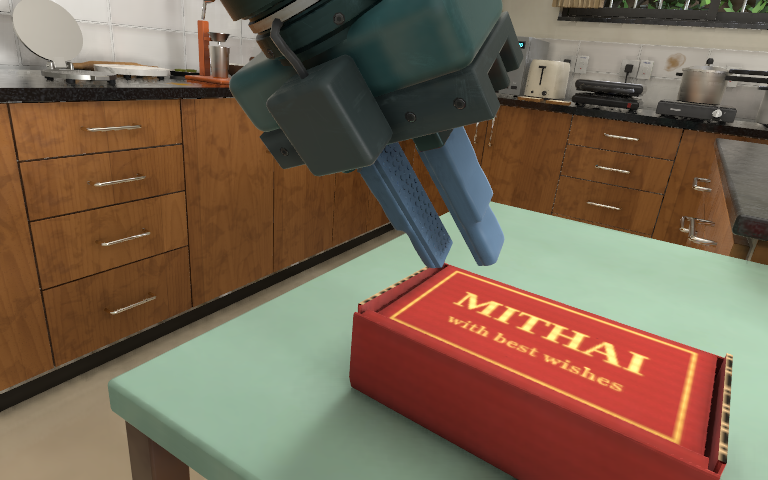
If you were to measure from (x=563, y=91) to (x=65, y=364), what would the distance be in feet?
7.925

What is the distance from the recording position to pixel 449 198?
0.724ft

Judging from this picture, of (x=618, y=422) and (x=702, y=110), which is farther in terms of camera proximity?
(x=702, y=110)

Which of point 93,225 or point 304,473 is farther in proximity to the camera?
point 93,225

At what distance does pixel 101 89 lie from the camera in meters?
1.245

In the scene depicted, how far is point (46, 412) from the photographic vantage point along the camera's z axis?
1.328m

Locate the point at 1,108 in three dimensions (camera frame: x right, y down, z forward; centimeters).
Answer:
(-85.9, -29.5, 109.2)

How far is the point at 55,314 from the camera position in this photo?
4.306ft

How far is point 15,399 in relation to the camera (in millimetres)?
1339

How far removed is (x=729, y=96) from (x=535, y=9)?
1060 millimetres

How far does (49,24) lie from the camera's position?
1383 millimetres

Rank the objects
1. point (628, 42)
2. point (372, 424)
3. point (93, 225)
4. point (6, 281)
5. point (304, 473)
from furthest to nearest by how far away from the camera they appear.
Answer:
point (628, 42) → point (93, 225) → point (6, 281) → point (372, 424) → point (304, 473)

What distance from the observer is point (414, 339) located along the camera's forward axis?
25.3cm

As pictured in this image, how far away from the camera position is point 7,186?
1141 millimetres

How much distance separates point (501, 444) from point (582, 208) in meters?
2.283

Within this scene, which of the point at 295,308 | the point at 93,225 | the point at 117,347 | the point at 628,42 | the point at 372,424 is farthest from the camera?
the point at 628,42

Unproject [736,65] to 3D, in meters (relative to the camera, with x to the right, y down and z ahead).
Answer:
(1.646, -0.815, 2.270)

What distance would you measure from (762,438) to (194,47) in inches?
86.44

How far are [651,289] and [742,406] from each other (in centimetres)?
17.3

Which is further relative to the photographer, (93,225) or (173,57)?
(173,57)

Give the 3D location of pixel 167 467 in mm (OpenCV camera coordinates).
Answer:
(-132, 138, 296)

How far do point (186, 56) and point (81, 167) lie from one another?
2.989 feet

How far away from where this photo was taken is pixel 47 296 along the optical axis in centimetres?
128.3
